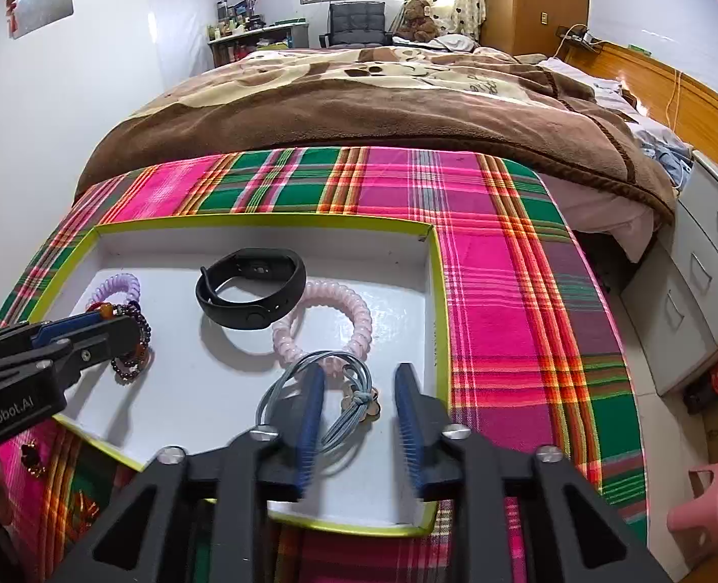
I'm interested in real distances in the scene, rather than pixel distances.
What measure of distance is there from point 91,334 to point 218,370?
0.07 meters

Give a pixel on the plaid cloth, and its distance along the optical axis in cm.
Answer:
(501, 279), 18.3 cm

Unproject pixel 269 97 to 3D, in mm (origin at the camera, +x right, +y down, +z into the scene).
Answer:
(-213, -465, 620)

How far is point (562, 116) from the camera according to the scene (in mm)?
590

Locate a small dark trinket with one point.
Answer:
[27,456]

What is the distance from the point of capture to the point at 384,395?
13.9 cm

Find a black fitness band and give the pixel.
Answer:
[250, 294]

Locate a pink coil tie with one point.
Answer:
[328,320]

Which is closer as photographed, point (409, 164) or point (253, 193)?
point (253, 193)

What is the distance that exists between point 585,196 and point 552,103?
473 millimetres

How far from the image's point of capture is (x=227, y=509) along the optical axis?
0.05 metres

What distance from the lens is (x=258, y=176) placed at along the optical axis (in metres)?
0.28

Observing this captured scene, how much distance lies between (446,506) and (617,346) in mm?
144

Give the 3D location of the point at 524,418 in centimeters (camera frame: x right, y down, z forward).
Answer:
(8.0, 6.1, 12.6)

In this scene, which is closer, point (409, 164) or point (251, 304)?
point (251, 304)

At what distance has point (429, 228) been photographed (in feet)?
0.55

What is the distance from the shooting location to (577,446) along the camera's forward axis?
112 mm

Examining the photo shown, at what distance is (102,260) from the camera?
0.21 meters

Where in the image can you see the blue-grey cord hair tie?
[283, 390]

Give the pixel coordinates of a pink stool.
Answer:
(714, 501)

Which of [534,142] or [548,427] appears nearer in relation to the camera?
[548,427]

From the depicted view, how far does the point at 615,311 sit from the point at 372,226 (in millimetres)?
1012

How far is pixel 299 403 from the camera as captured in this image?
0.10 metres
